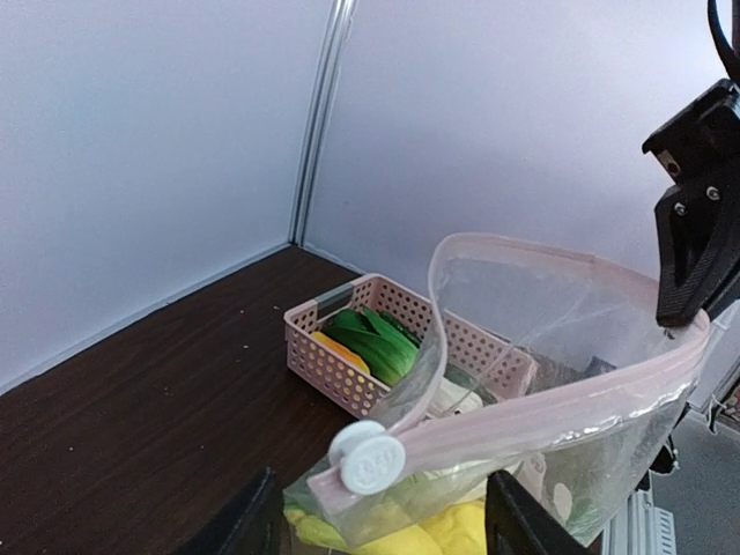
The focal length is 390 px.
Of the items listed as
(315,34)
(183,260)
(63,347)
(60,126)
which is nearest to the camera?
(60,126)

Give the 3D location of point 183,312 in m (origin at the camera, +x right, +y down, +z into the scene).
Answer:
(-0.307, 0.036, 0.555)

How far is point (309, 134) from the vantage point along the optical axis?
2.553 ft

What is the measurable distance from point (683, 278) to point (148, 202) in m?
0.60

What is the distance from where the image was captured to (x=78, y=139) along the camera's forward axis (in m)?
0.35

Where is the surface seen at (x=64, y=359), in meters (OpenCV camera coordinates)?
(-0.425, 0.094, 0.400)

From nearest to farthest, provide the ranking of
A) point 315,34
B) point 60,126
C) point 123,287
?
point 60,126, point 123,287, point 315,34

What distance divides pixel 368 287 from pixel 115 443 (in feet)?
1.40

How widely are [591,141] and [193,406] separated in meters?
0.73

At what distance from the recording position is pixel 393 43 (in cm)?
65.9

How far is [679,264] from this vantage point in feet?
0.42

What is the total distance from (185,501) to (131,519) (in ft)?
0.20

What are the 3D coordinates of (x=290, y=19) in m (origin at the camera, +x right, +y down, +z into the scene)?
(-0.161, -0.488, 0.575)

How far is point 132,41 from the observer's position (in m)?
0.35

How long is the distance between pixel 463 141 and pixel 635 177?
0.32 meters

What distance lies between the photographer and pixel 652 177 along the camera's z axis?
0.55 metres

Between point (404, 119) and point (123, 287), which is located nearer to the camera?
point (123, 287)

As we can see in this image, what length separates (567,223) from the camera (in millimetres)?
646

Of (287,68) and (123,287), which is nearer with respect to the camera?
(123,287)

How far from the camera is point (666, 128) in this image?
14.2 centimetres

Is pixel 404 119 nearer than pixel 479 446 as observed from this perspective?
No

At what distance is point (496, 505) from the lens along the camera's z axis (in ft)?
0.27

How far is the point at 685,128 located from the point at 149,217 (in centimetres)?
61.0
